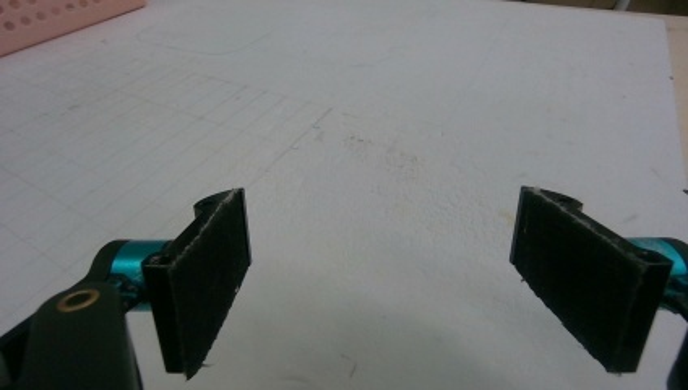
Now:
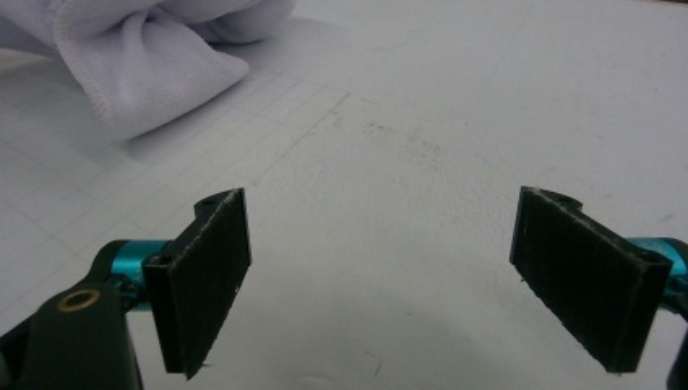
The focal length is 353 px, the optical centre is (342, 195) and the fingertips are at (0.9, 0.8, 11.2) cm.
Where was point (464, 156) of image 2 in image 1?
[440, 165]
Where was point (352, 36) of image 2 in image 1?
[336, 53]
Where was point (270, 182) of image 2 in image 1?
[253, 196]
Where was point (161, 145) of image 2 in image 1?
[149, 163]
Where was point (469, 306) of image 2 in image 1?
[442, 308]
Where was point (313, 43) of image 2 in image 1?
[298, 60]
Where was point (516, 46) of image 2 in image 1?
[492, 58]
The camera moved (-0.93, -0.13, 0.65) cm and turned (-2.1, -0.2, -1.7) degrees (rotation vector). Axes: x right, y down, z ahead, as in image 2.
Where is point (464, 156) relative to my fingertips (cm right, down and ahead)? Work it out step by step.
In image 1: (440, 165)
Lens distortion: small
With the camera's turn undone = (440, 165) rotated by (2.1, 0.2, 1.7) degrees = (443, 155)
Shift in x = 443 - 464 = -21 px
Pixels from centre = 443 - 342 = 101 px
Depth = (focal length · move right - pixels from centre · move ahead) / shift = (353 · (-0.93) - 101 · 0.65) / (-21) = (-328.29 - 65.65) / (-21) = -393.94 / (-21) = 18.8 cm
Right of the camera = (x - centre x) · depth / focal length = (464 - 342) · 18.8 / 353 = 6.5 cm
Down from the camera = (y - centre y) · depth / focal length = (156 - 195) · 18.8 / 353 = -2.1 cm
Offset = (right, down, depth) - fingertips = (6.5, -2.1, 18.8) - (0.9, 0.8, 11.2) = (5.6, -2.9, 7.6) cm
Is that point where the fingertips would close? no
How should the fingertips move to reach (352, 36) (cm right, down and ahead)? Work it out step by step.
In image 1: (336, 53)
Lens distortion: small, but the point shifts too little to triangulate reliably
Estimated depth ≈ 29.0 cm
Right of the camera = (x - centre x) · depth / focal length = (352 - 342) · 29.0 / 353 = 0.8 cm
Down from the camera = (y - centre y) · depth / focal length = (36 - 195) · 29.0 / 353 = -13.1 cm
Offset = (right, down, depth) - fingertips = (0.8, -13.1, 29.0) - (0.9, 0.8, 11.2) = (-0.1, -13.9, 17.8) cm
Is that point where the fingertips would close? no
